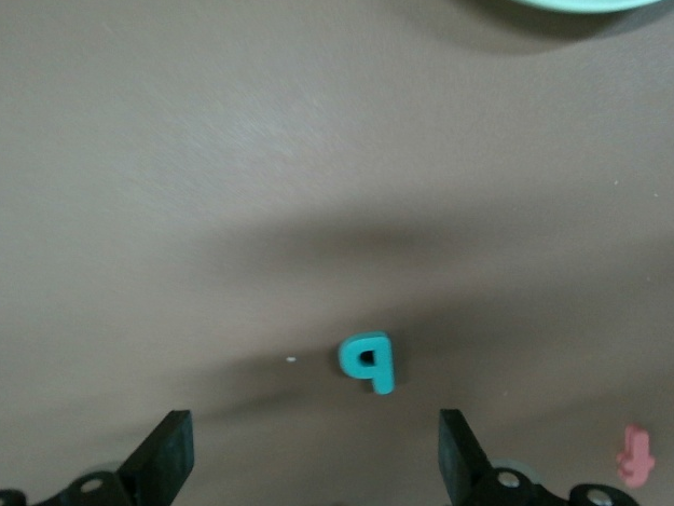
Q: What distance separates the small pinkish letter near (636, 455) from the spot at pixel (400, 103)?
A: 23.5 cm
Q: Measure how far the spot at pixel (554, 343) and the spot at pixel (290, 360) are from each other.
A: 14.3 cm
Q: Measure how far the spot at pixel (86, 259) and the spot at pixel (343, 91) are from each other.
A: 14.9 cm
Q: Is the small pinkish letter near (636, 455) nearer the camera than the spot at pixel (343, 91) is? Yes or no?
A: no
